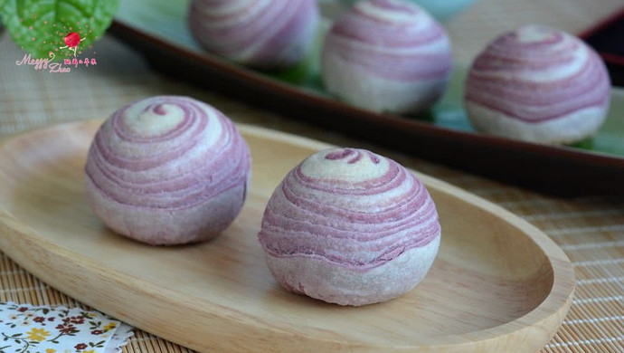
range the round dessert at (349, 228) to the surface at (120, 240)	9 cm
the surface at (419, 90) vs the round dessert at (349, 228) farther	The surface at (419, 90)
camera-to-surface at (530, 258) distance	44 cm
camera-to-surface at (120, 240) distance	45 cm
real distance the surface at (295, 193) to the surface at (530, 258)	9 cm
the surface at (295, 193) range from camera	41 cm
